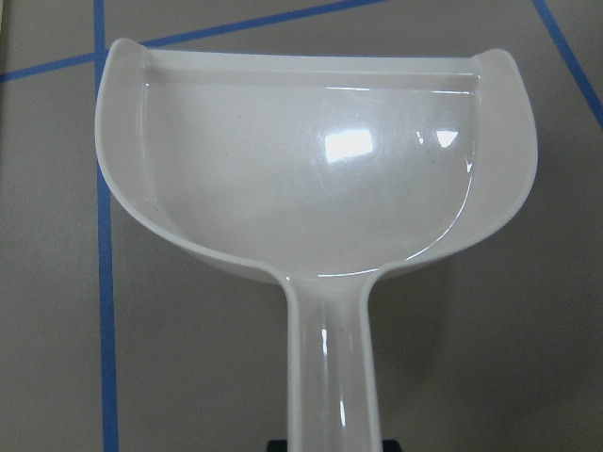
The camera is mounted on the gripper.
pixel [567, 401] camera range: 10.6 inches
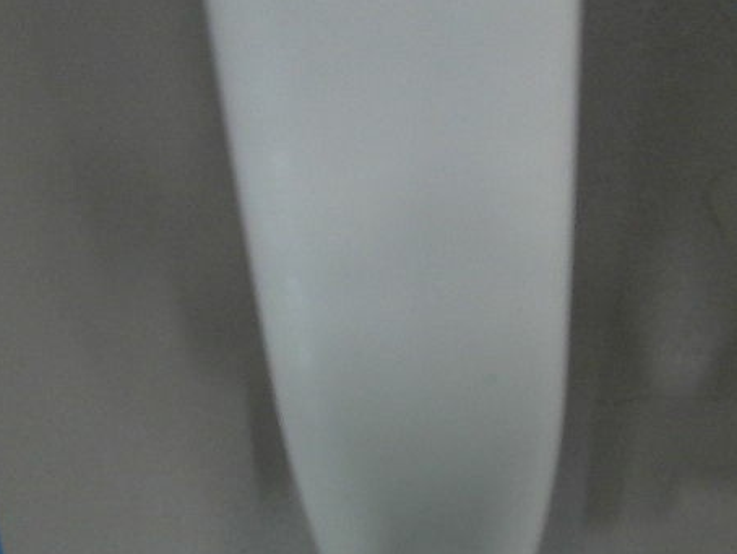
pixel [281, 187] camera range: 5.4 inches
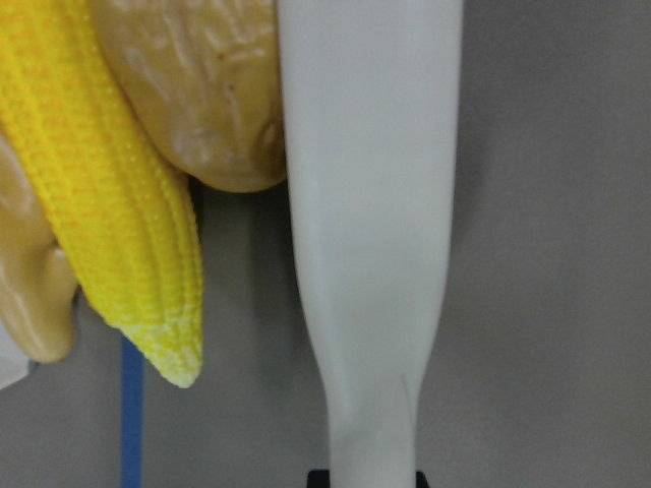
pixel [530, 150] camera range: 6.1 inches
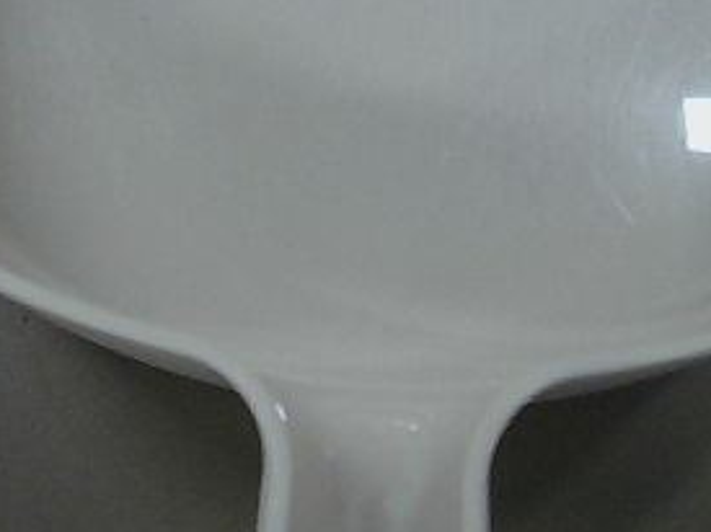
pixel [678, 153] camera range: 9.6 inches
